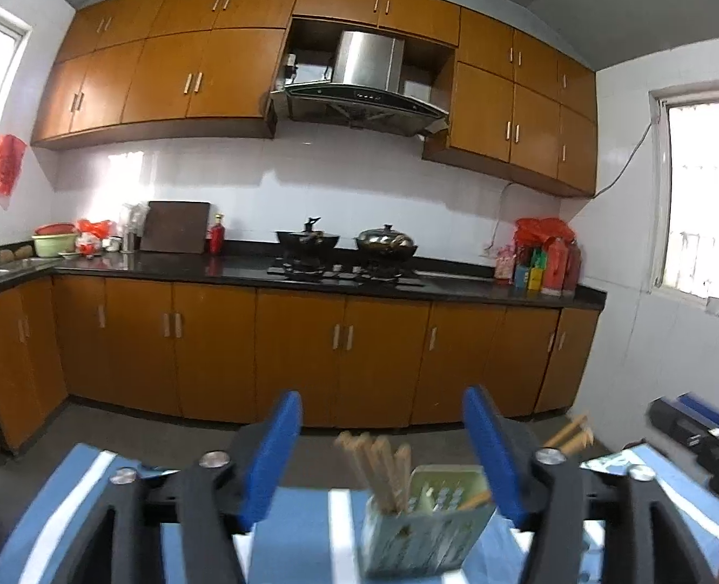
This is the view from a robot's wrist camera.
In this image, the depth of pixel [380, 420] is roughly 61.3 in.
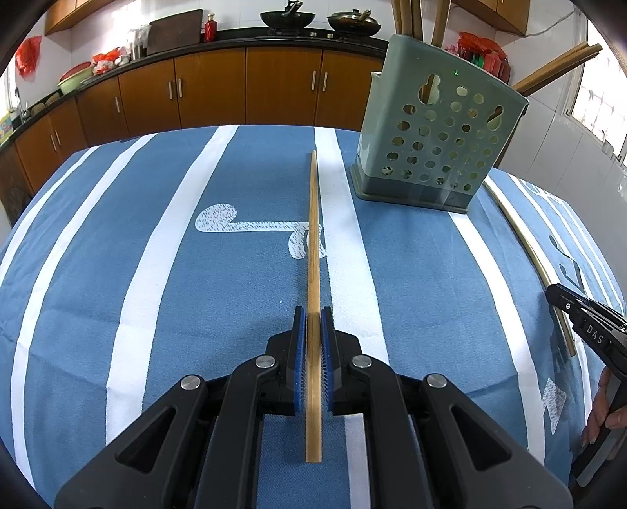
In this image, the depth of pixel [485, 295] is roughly 6.0 in.
